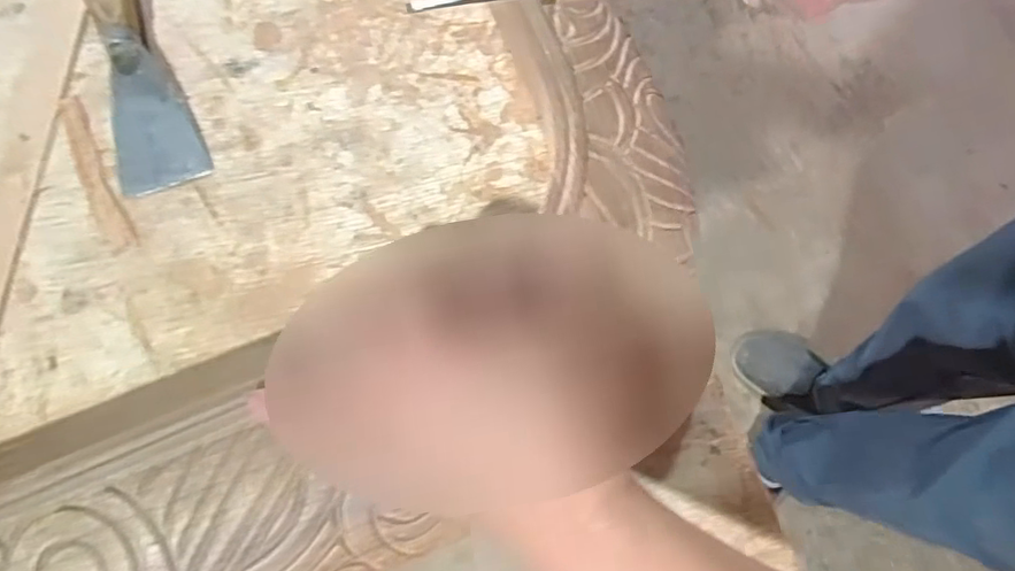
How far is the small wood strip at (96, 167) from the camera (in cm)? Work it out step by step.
Edge pixels: (65, 99), (126, 248)
Actual size ~ 8.5 cm
Size in pixels = sqrt((126 - 65)**2 + (248 - 99)**2) = 161 px
Focal length ~ 660 px
Depth = focal length * actual size / size in pixels = 660 * 8.5 / 161 = 34.8 cm
